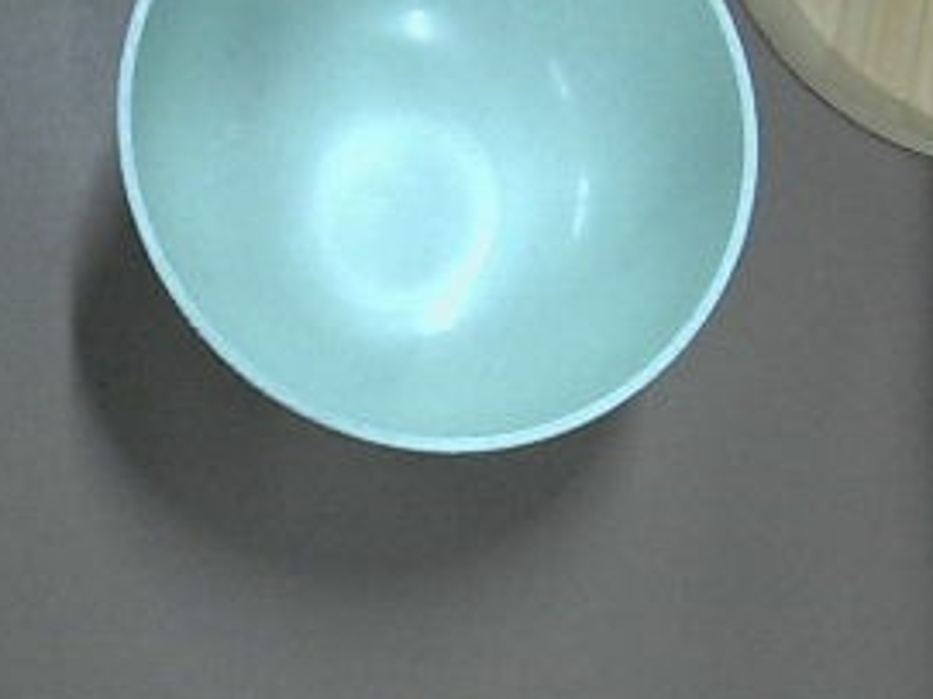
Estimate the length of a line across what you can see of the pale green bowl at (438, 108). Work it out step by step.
Physical span ~ 13.2 cm
Opposite edges: (122, 130), (752, 130)
Span in pixels = 752 - 122 = 630 px
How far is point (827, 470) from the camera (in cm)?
38.8
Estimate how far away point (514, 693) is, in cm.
37.3
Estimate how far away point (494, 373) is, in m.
0.352
